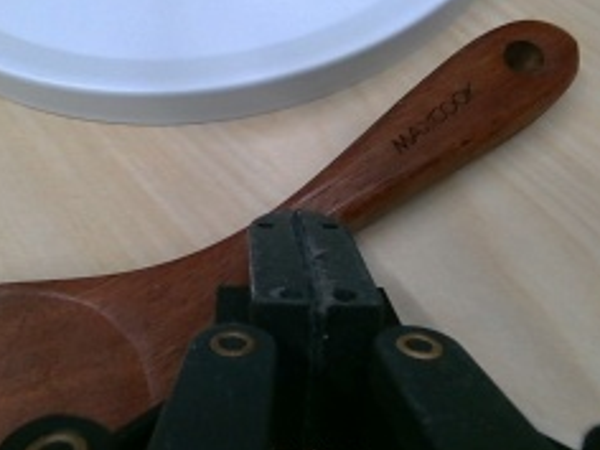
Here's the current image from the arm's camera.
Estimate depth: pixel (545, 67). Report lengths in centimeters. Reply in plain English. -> The distance from the camera to pixel (545, 67) is 13 centimeters.
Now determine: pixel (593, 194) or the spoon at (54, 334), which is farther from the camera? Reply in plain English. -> For pixel (593, 194) versus the spoon at (54, 334), the deeper object is pixel (593, 194).
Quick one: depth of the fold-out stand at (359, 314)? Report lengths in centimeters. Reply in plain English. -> I'd need a view that shows the fold-out stand, and this one doesn't.
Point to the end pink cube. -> I'd need a view that shows the end pink cube, and this one doesn't.
